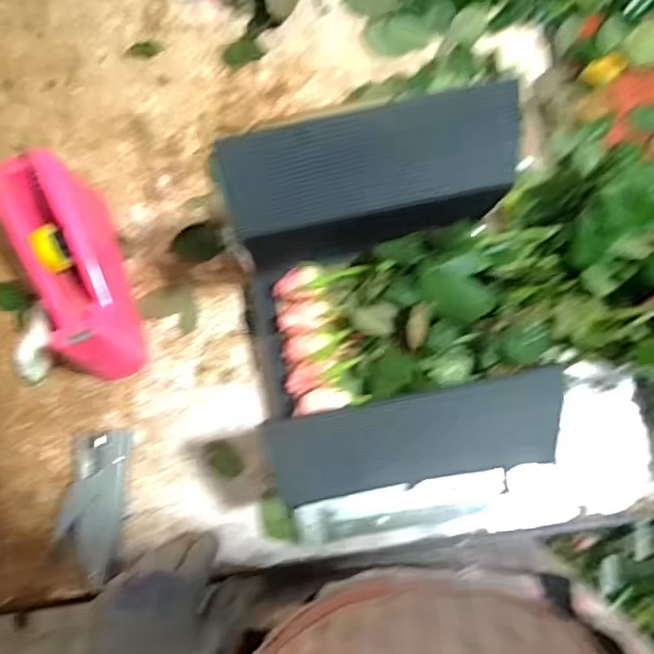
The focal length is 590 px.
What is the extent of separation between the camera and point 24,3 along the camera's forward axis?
2.175ft

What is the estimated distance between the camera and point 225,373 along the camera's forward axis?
1.895ft

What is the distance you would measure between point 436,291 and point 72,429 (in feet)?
1.234

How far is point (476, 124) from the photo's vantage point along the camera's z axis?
41.8cm

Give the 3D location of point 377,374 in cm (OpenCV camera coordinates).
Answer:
(4.2, 4.5, 52.1)

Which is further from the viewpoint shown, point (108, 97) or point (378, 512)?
point (108, 97)

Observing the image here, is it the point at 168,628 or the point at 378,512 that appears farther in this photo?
the point at 378,512

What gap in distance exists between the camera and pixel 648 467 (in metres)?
0.565

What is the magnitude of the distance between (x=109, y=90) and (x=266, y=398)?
14.78 inches

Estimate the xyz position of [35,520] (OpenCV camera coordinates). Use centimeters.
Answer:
(-29.1, 19.4, 54.2)

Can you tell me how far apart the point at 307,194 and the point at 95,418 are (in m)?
0.322

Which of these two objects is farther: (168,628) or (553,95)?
(553,95)

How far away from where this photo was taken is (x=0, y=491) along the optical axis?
543 mm

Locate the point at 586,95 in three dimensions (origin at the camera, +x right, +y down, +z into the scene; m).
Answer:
(0.261, -0.231, 0.653)

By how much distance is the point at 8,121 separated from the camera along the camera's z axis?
2.079ft

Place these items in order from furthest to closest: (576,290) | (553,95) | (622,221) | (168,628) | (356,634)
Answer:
(553,95), (576,290), (622,221), (168,628), (356,634)

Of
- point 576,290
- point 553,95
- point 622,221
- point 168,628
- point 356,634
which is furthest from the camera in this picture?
point 553,95

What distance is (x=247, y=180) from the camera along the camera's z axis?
1.349 ft

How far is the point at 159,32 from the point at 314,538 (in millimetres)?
557

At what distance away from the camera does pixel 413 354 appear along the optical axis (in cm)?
51.0

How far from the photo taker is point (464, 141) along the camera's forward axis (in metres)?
0.422

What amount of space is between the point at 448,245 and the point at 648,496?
302 millimetres

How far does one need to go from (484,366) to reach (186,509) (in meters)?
0.310
